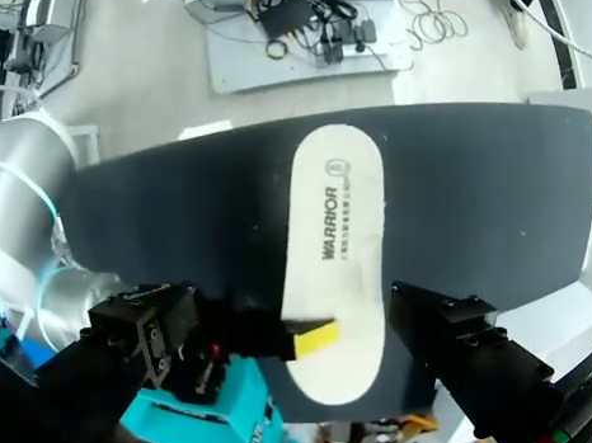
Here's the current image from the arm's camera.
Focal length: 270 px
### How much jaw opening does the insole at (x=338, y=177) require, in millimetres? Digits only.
67

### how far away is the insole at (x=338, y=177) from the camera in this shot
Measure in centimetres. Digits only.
18.4

